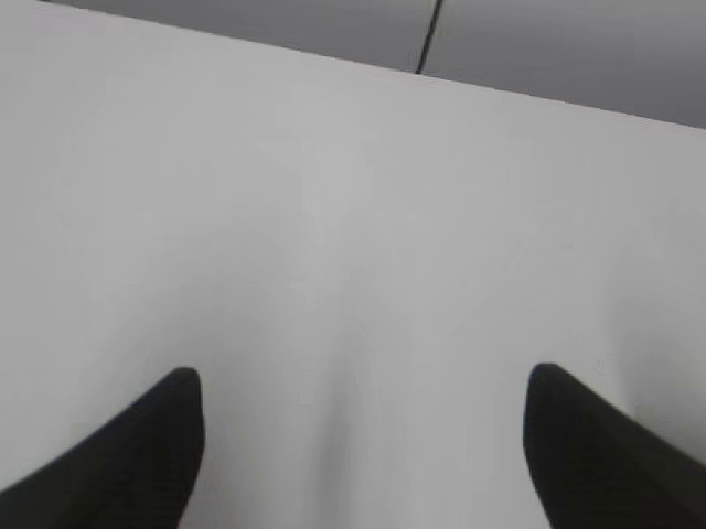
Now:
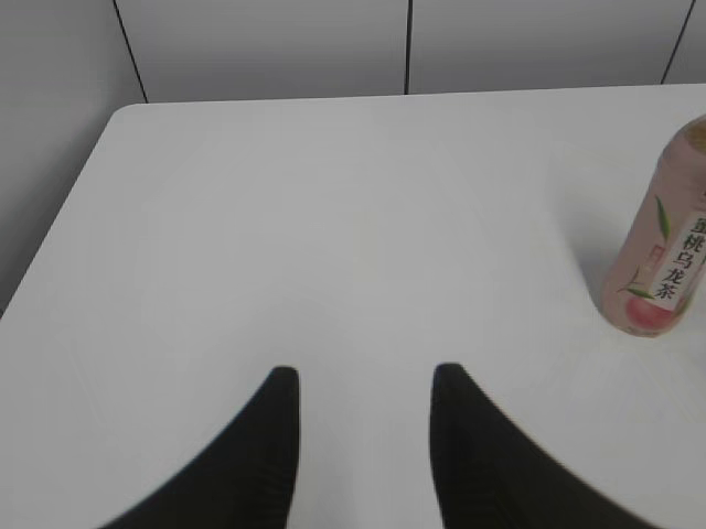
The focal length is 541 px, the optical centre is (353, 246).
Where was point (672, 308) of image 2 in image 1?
out of view
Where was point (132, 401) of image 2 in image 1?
out of view
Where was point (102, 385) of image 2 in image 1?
out of view
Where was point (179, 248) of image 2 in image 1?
[7, 292]
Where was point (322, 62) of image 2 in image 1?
out of view
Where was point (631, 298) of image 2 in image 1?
out of view
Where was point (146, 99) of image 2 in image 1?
out of view
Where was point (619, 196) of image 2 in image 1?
out of view
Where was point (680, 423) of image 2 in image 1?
out of view
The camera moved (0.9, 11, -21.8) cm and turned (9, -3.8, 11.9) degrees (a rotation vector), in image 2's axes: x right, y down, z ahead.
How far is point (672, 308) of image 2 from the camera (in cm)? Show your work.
In image 1: out of view, so can't triangulate
Depth by eye ≈ 41.9 cm
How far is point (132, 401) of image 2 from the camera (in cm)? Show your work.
In image 1: out of view, so can't triangulate
Depth by eye ≈ 41.0 cm
